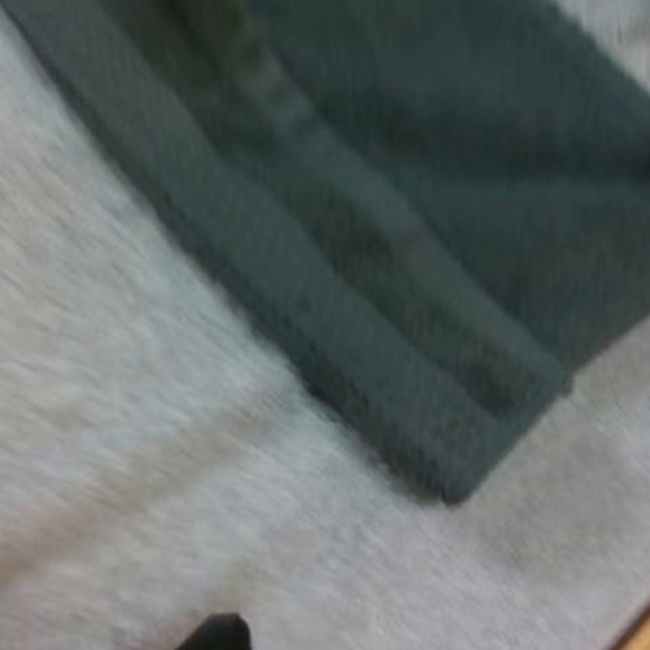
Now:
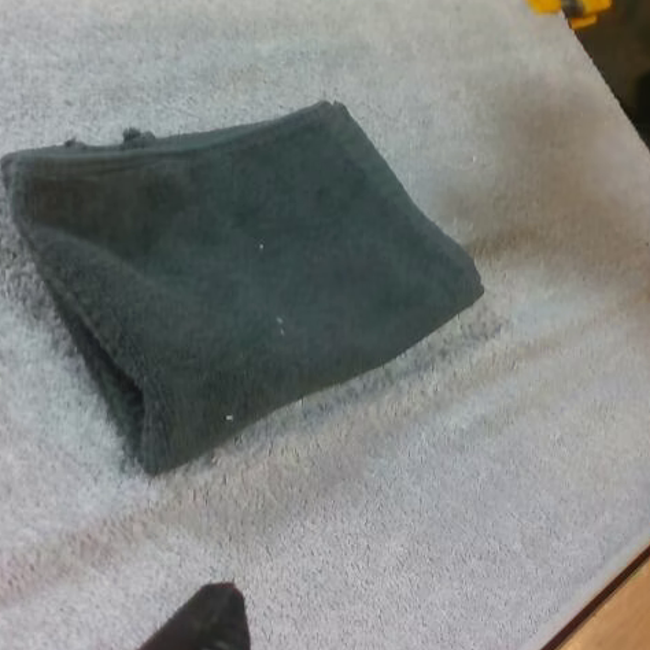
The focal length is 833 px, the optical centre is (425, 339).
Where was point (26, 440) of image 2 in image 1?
[163, 311]
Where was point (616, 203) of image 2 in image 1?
out of view
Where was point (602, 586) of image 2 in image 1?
out of view
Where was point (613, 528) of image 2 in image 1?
out of view
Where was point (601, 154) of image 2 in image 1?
out of view
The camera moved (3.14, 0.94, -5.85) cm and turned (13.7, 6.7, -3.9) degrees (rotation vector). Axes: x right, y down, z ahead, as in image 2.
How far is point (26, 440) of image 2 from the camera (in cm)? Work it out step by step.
Match in image 1: (163, 311)
Lens distortion: small
Without the rotation = (163, 311) rotated by (-13.7, -6.7, 3.9) degrees = (41, 493)
Parallax in y = 493 − 440 = 53 px
Pixels from centre = 493 − 339 = 154 px
Depth = (focal length × move down − pixels from centre × move ahead) ÷ parallax = (833 × 0.94 − 154 × (-5.85)) ÷ 53 = (783.02 − (-900.9)) ÷ 53 = 1683.92 ÷ 53 = 31.8 cm
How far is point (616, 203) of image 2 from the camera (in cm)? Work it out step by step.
Match in image 1: out of view, so can't triangulate
Depth ≈ 58.8 cm
